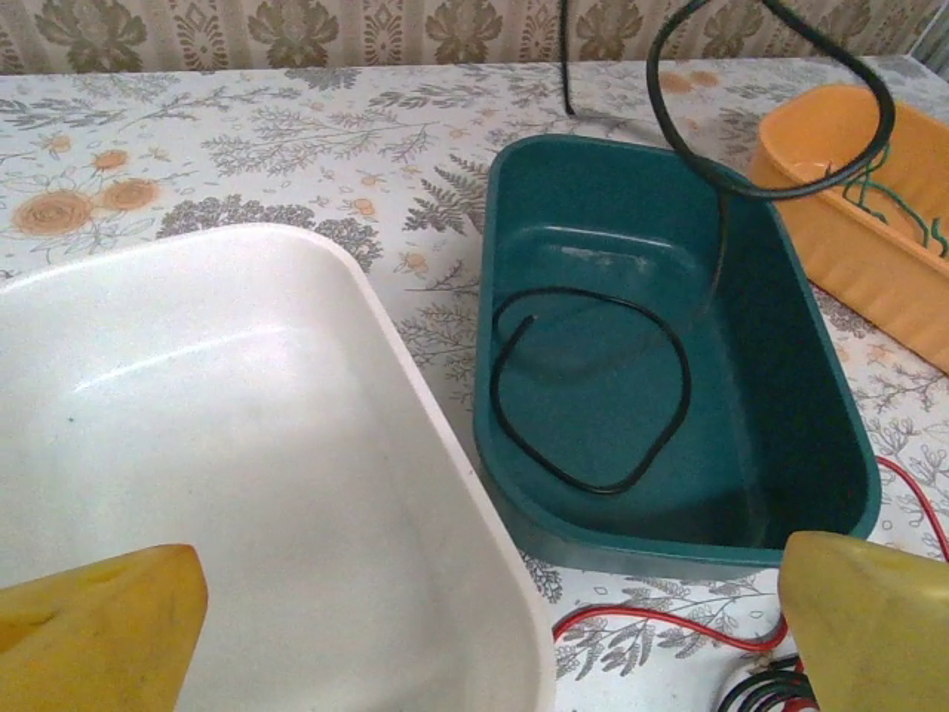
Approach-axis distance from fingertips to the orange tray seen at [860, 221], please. Around 265 mm
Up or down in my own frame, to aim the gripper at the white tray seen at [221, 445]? Down
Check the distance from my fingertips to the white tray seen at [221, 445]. Around 207 mm
